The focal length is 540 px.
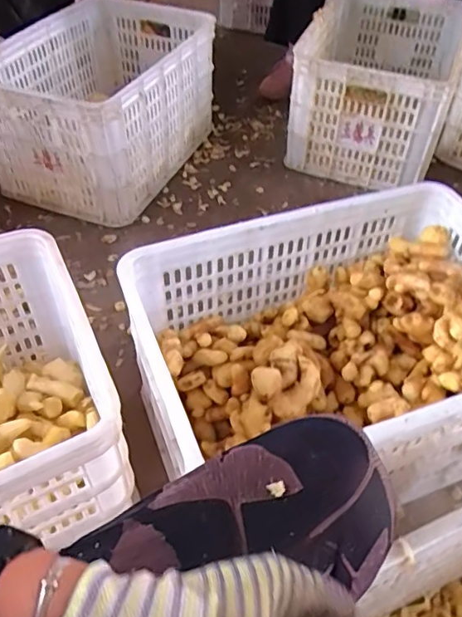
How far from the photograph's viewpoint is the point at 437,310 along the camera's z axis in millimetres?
825

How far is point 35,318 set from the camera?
85.7cm

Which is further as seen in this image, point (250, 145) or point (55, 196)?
point (250, 145)

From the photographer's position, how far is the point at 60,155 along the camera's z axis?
1.092 meters

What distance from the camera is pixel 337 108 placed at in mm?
1201

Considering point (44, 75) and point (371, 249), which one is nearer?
point (371, 249)

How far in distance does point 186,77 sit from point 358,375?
81.4 cm

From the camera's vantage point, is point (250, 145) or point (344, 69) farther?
point (250, 145)

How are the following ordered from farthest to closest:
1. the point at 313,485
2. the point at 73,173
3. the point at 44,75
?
the point at 44,75, the point at 73,173, the point at 313,485

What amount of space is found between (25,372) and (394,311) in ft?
1.912

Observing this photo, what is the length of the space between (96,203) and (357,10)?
947mm

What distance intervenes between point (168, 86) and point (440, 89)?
1.858 ft

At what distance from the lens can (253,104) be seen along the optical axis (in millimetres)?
1616

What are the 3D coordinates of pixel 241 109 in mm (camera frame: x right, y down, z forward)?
(32, -585, 1579)

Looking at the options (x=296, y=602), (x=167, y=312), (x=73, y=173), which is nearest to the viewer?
(x=296, y=602)

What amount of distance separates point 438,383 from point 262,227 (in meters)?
0.326

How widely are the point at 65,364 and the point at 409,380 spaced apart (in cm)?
52.8

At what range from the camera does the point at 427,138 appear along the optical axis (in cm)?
116.1

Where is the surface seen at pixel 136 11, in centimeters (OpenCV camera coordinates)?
(-24.8, -77.9, 140.9)

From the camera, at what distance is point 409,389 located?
0.748 meters

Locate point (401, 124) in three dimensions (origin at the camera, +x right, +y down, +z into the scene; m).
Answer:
(0.374, -0.403, 1.169)

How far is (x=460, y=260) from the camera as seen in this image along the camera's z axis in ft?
2.704

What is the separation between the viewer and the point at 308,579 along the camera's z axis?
0.269 metres
